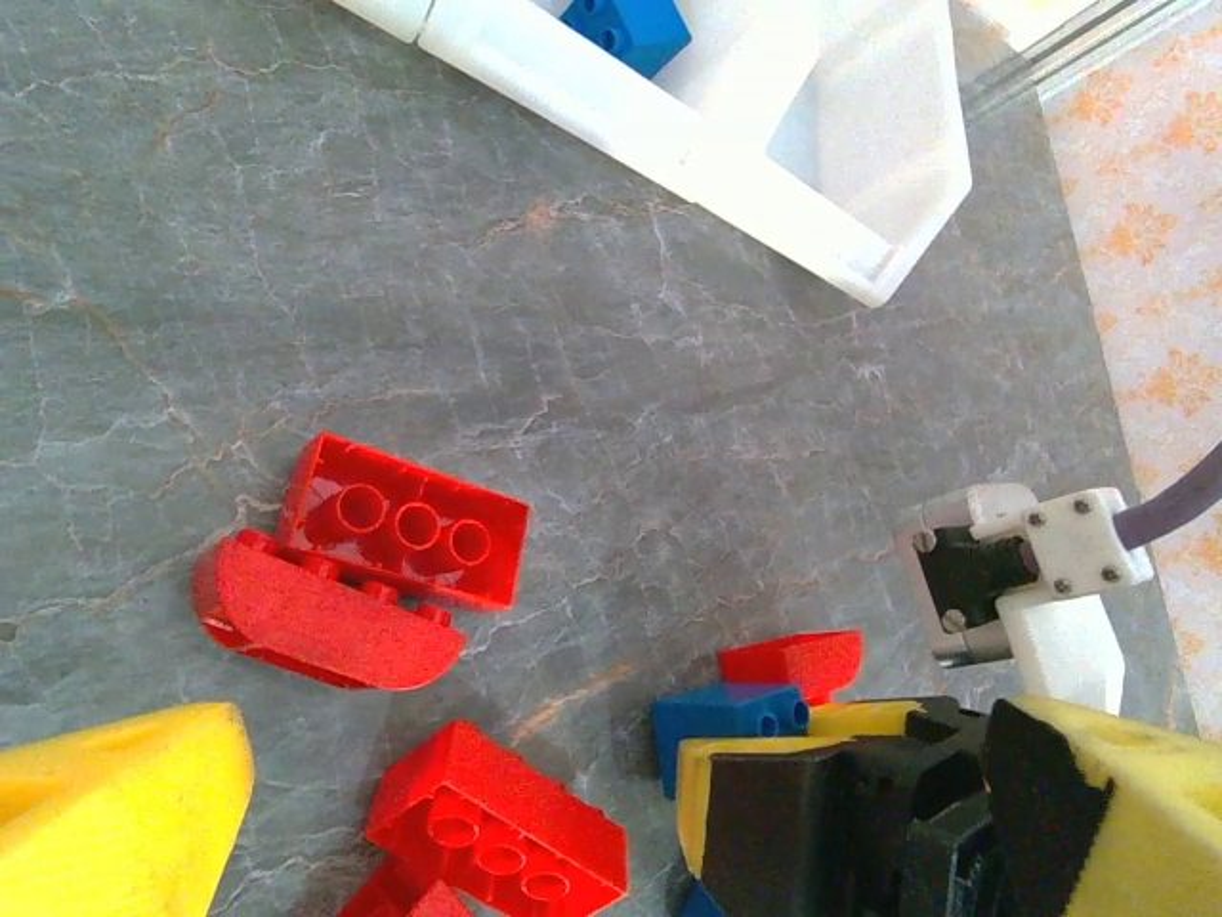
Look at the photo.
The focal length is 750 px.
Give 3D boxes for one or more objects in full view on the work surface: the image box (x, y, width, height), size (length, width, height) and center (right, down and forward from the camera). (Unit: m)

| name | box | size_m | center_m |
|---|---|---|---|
| red toy brick | [193, 529, 273, 163] | [0.062, 0.026, 0.032] | [-0.073, 0.042, 0.185] |
| red toy brick | [277, 432, 252, 179] | [0.065, 0.034, 0.024] | [-0.059, 0.021, 0.208] |

